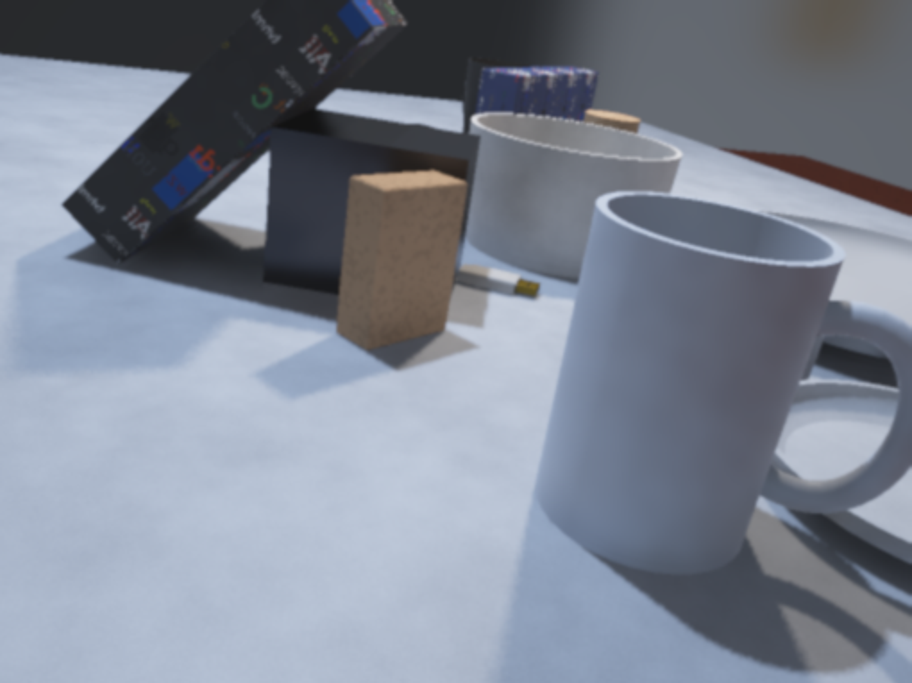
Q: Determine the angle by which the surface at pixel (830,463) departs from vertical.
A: approximately 90 degrees
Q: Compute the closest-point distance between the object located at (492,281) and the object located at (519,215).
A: approximately 1.4 inches
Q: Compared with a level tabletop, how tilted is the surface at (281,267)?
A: approximately 90 degrees
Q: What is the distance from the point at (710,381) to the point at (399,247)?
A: approximately 6.5 inches
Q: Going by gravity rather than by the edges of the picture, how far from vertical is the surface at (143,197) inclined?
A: approximately 0 degrees
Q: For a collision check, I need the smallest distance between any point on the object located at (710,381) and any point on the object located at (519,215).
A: approximately 7.8 inches
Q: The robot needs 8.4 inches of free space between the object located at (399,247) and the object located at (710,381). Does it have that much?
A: no
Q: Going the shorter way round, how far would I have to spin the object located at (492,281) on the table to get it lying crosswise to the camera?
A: approximately 16 degrees
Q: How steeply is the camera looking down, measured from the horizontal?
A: approximately 23 degrees
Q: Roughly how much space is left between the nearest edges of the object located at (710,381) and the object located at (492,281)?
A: approximately 6.2 inches
